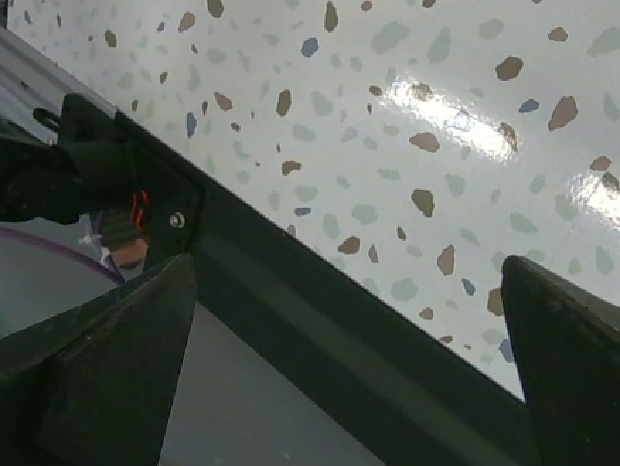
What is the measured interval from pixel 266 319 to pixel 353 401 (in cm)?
9.5

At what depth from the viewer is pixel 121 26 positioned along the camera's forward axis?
19.41 inches

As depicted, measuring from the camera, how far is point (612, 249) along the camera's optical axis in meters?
0.292

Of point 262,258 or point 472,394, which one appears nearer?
point 472,394

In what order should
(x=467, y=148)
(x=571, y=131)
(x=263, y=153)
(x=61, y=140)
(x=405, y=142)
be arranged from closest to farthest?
(x=571, y=131), (x=467, y=148), (x=405, y=142), (x=263, y=153), (x=61, y=140)

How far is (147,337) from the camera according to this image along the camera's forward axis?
0.120m

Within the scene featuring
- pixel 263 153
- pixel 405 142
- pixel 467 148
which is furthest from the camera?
pixel 263 153

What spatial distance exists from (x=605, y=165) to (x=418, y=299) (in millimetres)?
148

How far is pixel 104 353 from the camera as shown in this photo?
3.92 inches

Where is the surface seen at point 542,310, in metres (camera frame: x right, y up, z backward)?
(0.050, -0.017, -0.116)

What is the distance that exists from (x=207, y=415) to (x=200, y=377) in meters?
0.037

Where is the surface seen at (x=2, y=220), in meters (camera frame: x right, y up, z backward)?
(-0.221, 0.010, -0.415)

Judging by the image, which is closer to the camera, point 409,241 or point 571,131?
point 571,131

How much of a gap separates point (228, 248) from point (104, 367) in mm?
371

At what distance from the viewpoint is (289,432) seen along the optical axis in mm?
473

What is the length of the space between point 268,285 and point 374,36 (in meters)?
0.210

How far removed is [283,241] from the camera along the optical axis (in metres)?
0.433

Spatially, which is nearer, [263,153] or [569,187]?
[569,187]

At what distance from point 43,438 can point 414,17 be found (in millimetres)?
310

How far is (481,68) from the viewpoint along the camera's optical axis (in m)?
0.311

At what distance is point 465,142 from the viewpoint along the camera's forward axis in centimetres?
32.8

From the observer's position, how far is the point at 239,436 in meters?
0.513

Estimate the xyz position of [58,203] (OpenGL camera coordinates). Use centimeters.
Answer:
(-19.2, 2.3, -44.0)
